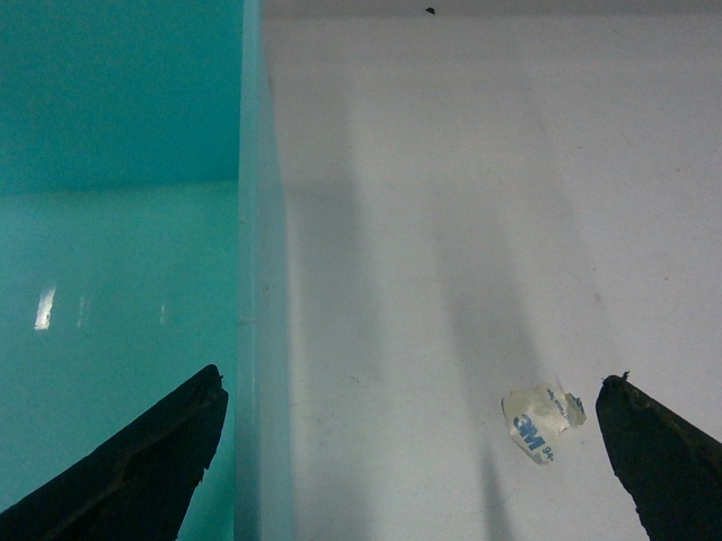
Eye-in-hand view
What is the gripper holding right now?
The gripper isn't holding anything.

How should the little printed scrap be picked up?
Pinch a raised edge gently.

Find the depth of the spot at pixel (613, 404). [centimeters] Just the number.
9.7

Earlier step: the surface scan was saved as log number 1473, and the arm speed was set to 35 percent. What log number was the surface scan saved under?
The surface scan was saved as log number 1473.

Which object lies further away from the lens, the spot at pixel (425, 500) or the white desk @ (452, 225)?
white desk @ (452, 225)

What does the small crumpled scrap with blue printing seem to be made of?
It seems to be made of thin paper or plastic film.

